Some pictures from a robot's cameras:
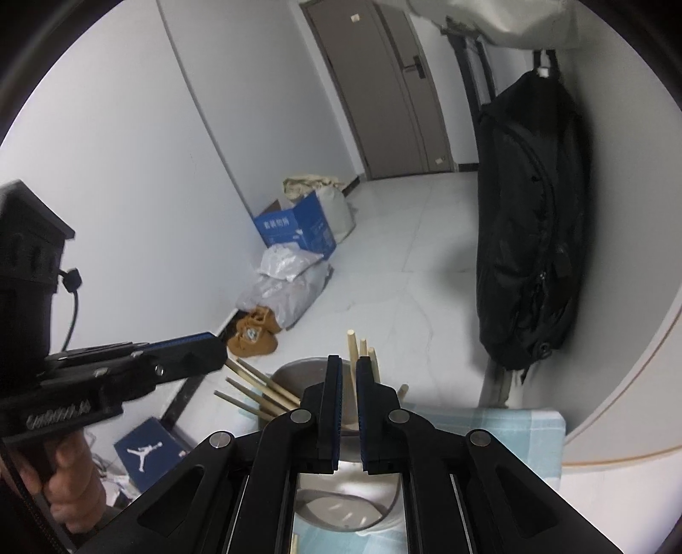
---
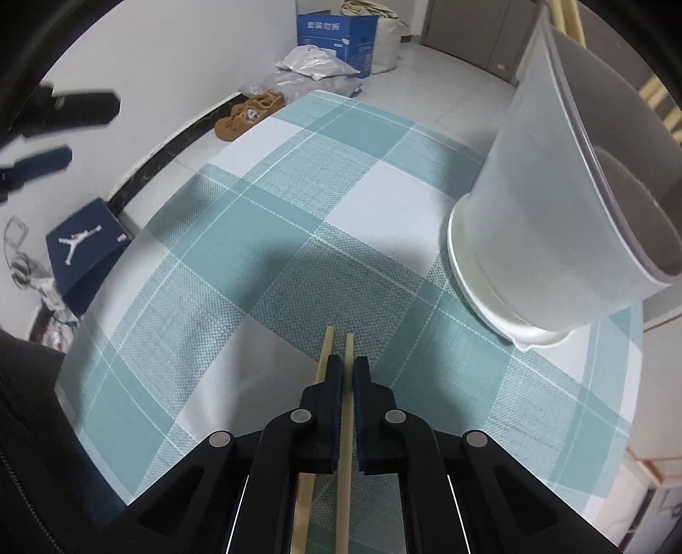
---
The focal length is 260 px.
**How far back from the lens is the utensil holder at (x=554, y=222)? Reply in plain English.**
Approximately 7.0 centimetres.

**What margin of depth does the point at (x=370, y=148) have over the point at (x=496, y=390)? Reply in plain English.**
My estimate is 5.7 centimetres.

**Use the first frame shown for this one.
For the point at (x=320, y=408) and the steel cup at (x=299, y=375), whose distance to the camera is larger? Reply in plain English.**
The steel cup at (x=299, y=375), it's more distant.

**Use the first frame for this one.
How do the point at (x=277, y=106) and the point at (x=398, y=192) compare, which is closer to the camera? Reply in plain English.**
The point at (x=277, y=106) sits closer.

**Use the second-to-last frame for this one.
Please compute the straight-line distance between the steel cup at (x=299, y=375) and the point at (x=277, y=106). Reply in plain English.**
I'd say 181.8 centimetres.

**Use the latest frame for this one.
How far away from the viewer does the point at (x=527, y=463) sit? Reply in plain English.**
It's roughly 10.5 centimetres from the lens.

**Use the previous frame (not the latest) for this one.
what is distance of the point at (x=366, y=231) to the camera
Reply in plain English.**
The point at (x=366, y=231) sits about 159.4 centimetres away.

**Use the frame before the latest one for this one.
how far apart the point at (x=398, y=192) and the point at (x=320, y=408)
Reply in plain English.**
Around 207.3 centimetres, point to point.

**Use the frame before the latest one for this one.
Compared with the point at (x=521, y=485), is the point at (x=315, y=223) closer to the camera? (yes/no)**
No.

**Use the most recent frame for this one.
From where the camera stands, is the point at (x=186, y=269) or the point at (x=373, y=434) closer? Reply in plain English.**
The point at (x=373, y=434) is closest.

